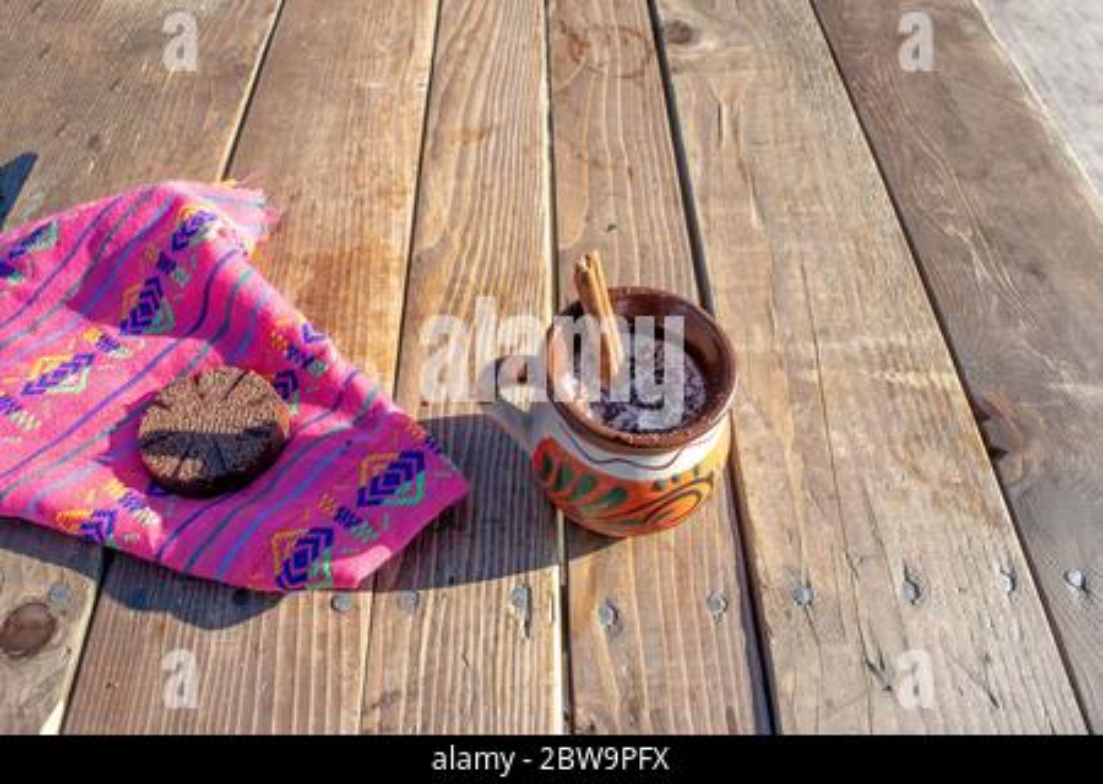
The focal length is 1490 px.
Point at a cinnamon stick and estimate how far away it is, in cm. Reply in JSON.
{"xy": [601, 314], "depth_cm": 62.2}
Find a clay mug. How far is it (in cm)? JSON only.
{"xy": [609, 454], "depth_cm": 61.8}
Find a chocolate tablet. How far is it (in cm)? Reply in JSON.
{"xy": [214, 432], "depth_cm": 68.1}
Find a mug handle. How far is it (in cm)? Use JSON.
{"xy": [501, 405], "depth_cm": 65.6}
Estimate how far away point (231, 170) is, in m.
0.84
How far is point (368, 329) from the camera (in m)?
0.75
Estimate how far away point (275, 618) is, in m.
0.64
